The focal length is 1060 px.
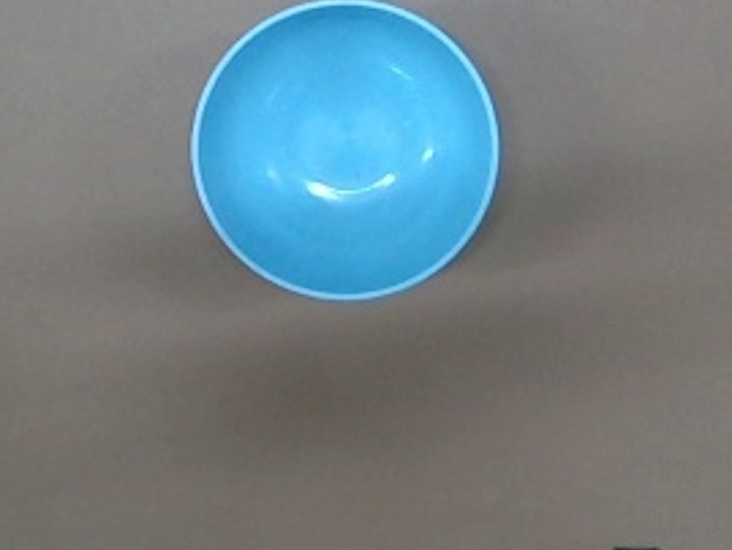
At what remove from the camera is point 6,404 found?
0.546m

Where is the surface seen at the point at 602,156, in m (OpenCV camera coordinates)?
(0.116, -0.059, 0.515)

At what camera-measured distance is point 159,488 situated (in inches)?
21.98

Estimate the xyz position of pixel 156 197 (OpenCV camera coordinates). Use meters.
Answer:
(-0.103, -0.039, 0.519)

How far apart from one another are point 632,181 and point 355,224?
0.459 ft

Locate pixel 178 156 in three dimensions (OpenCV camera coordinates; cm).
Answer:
(-9.2, -5.8, 51.4)

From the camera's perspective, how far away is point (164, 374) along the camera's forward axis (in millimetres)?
542

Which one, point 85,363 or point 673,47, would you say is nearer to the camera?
point 673,47

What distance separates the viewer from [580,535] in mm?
565

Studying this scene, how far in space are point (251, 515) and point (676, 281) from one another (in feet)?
0.816

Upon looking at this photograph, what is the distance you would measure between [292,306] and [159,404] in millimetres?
86

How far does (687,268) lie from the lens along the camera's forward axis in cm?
52.9

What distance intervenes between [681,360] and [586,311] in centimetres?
5.6

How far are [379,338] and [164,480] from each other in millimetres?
134

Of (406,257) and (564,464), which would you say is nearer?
(406,257)

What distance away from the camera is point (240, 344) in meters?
0.539

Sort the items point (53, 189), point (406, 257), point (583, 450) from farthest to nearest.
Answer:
1. point (583, 450)
2. point (53, 189)
3. point (406, 257)

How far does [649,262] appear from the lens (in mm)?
528

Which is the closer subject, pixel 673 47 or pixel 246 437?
pixel 673 47

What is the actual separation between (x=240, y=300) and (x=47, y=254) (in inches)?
3.88

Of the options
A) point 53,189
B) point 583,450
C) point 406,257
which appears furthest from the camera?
point 583,450

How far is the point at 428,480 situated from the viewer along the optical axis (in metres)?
0.557

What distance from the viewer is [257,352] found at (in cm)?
54.0
